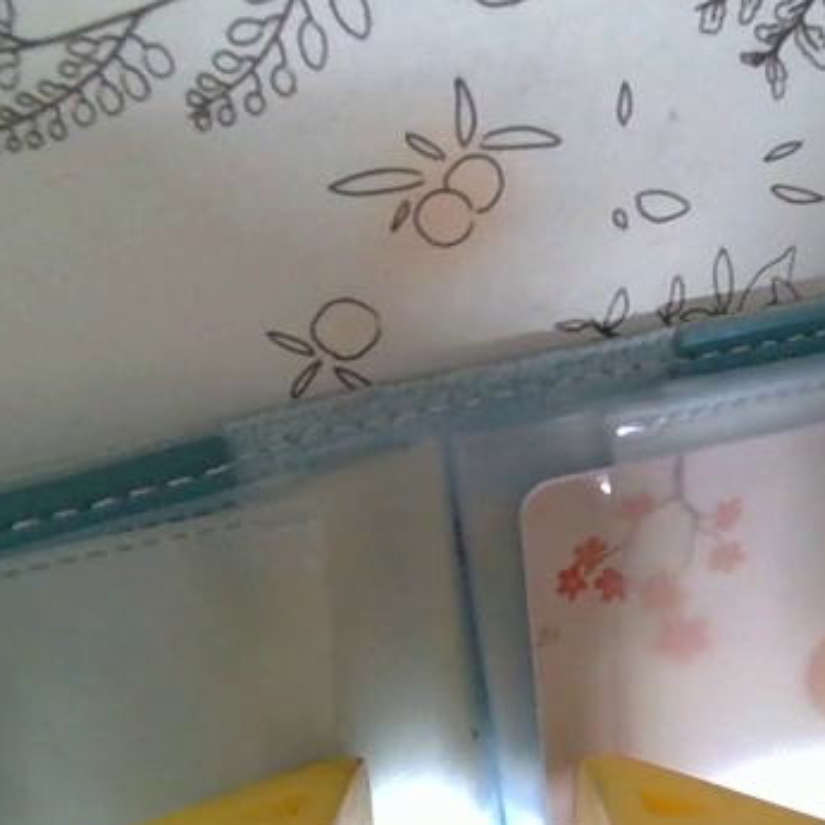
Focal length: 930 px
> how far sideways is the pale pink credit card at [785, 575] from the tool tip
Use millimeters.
32 millimeters right
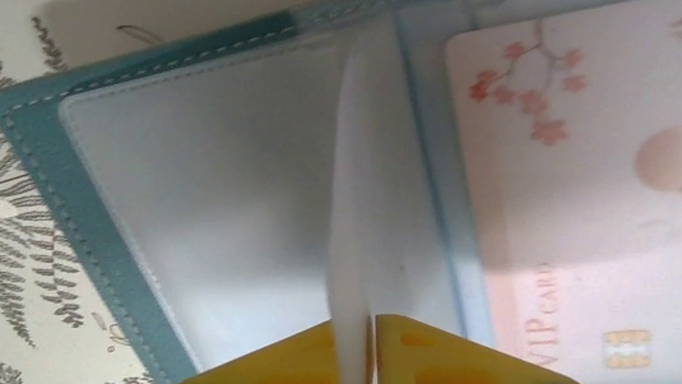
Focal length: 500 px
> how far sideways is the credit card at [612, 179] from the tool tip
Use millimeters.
44 millimeters right
